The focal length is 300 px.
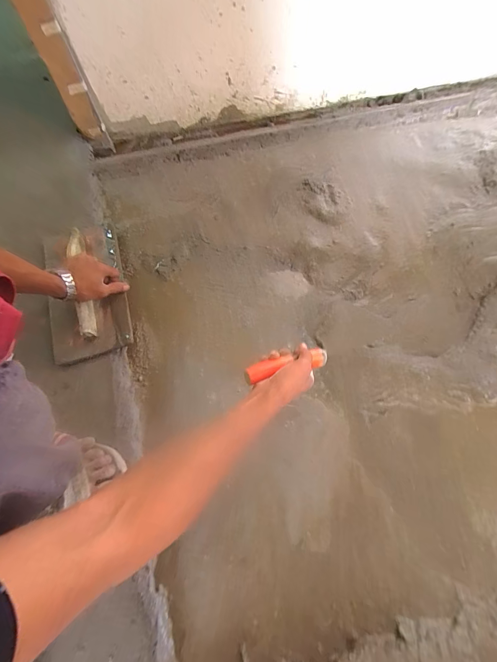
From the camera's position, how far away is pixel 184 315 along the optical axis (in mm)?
668

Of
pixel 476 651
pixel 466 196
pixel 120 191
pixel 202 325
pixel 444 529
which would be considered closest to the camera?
pixel 476 651

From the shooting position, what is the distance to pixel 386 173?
2.675 feet

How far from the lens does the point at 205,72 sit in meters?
0.914

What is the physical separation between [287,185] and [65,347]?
2.180 feet

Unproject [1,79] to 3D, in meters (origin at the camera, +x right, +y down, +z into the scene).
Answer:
(-1.050, -1.068, 1.288)

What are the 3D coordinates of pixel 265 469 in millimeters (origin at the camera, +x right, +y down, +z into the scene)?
(29, 237, 518)

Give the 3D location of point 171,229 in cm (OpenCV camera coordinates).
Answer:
(-19.7, -26.0, 77.6)

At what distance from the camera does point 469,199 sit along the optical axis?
0.759m

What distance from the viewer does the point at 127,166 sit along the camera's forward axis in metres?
0.901

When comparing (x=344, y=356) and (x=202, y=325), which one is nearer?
(x=344, y=356)

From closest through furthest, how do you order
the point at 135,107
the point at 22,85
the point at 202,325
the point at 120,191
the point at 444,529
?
the point at 444,529 → the point at 202,325 → the point at 120,191 → the point at 135,107 → the point at 22,85

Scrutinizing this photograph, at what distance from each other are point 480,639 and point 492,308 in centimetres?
56.6

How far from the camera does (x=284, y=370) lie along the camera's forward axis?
438 millimetres

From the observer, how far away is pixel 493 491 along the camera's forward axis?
1.621 feet

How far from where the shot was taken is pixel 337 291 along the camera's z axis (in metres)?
0.674

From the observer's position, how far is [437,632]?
0.406 metres

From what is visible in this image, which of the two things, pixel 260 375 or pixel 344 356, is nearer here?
pixel 260 375

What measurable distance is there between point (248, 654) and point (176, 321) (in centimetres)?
54.7

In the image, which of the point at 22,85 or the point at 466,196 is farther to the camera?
the point at 22,85

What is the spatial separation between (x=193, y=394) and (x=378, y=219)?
612 mm

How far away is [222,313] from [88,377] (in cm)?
29.6

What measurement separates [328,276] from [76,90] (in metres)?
0.874
